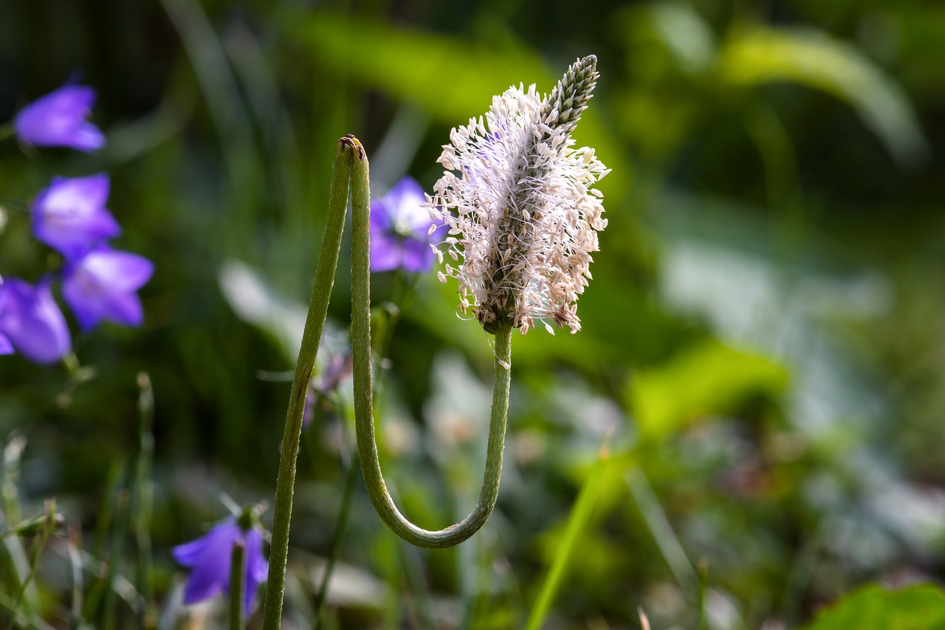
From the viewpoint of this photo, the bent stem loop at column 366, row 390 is 17.7 cm away.
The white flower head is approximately 2.7 cm in width.
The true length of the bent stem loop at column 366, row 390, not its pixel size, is 5.9 cm.
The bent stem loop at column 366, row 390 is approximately 2.3 cm in width.
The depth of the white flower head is 18.4 cm.
